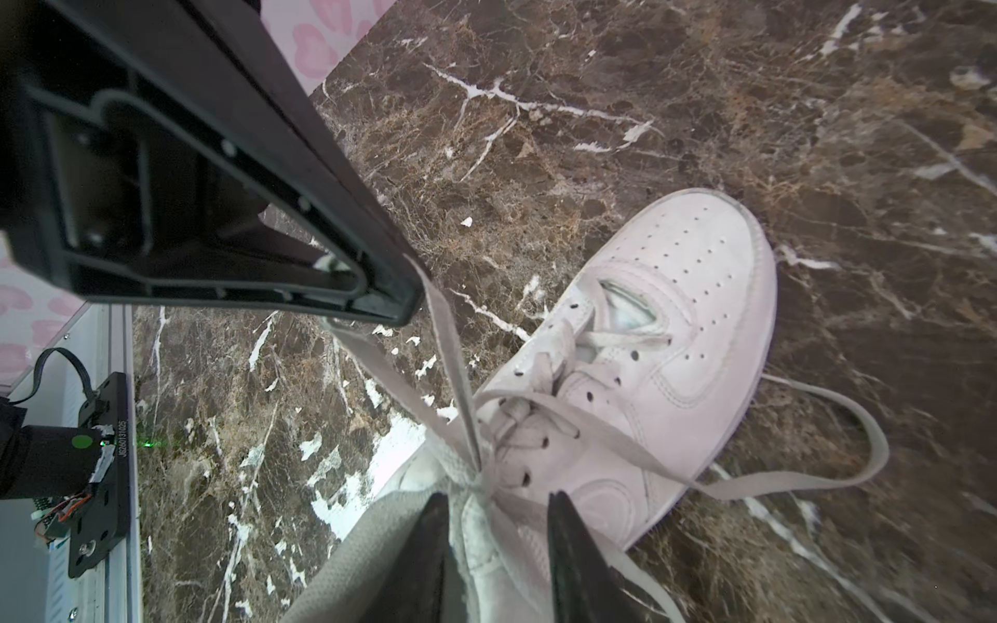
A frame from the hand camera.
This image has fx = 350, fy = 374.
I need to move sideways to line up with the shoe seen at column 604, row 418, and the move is 4.4 cm to the right.
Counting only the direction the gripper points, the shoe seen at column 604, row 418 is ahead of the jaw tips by 4.4 cm.
